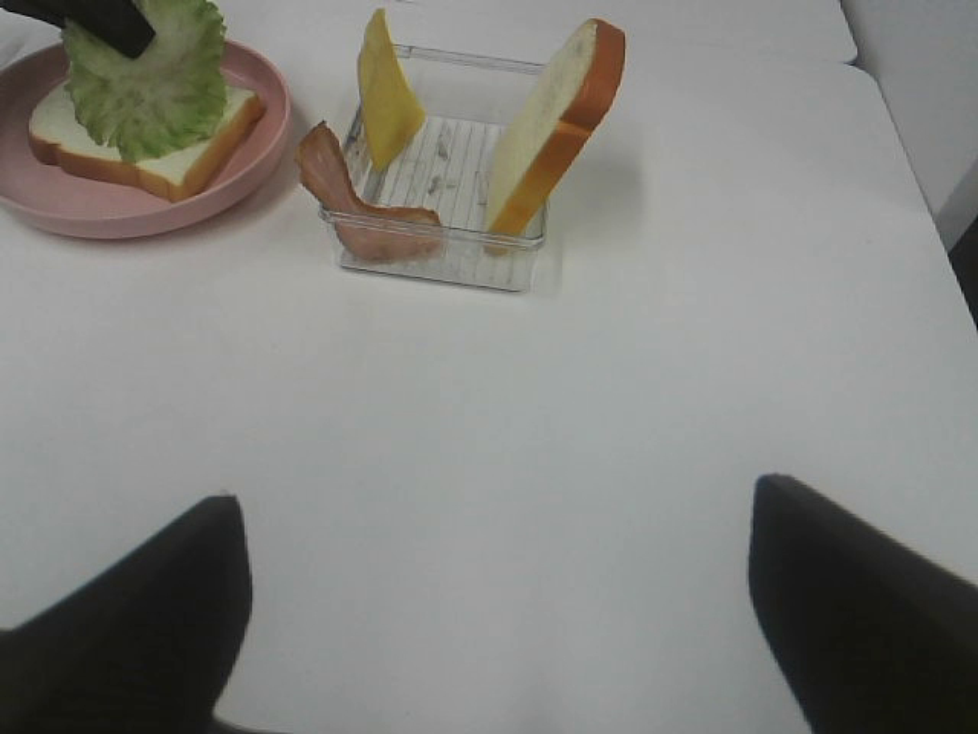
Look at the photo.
### tcp to the bread slice located at (174, 176) along the approach axis, how far
A rough figure will do. Write numbers in words.
three hundred eighty-nine millimetres

### Relative to the gripper, how far over to the left or right is the bread slice located at (174, 176)? A rough figure will do. Write numbers in words.
left: one hundred eighty-nine millimetres

